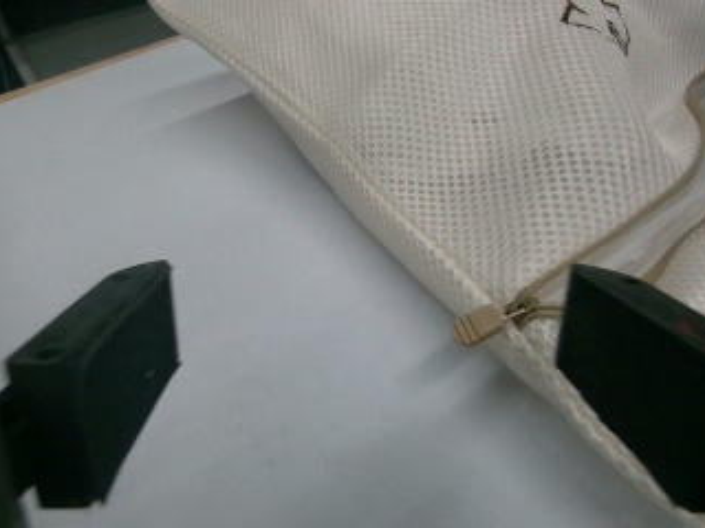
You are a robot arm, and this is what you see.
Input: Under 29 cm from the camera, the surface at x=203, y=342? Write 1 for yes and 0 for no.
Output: 1
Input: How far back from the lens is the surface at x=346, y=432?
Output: 16.4 cm.
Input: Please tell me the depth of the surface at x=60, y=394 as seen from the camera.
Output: 6.1 cm.
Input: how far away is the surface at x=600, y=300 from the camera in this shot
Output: 8.7 cm.
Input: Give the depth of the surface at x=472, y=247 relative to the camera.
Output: 21.0 cm.
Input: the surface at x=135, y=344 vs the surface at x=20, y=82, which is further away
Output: The surface at x=20, y=82.
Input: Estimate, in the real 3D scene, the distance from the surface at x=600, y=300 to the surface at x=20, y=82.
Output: 171.2 cm.
